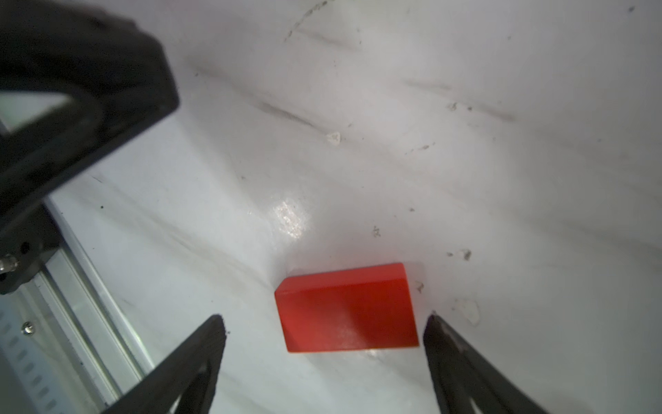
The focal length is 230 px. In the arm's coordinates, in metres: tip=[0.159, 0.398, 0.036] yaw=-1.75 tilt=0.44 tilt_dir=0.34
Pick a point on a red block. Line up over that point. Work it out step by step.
Red block: pixel (345, 309)
Where the gripper would land: (325, 315)
Error right in the picture ≈ 0.008 m
Error up in the picture ≈ 0.004 m
Picture right, in the arm's axes = (cos(yaw), sin(yaw)) = (cos(-1.75), sin(-1.75)) = (-0.178, -0.984)
Picture up, in the arm's axes = (-sin(yaw), cos(yaw)) = (0.984, -0.178)
Move = error right × picture right + error up × picture up = 0.008 × (-0.178, -0.984) + 0.004 × (0.984, -0.178) = (0.003, -0.009) m
New position = tip + move = (0.159, 0.398) + (0.003, -0.009) = (0.162, 0.389) m
Distance to move = √(0.003² + (-0.009)²) = 0.009 m
Lined up already (within 0.02 m)? 0.009 < 0.02, so yes
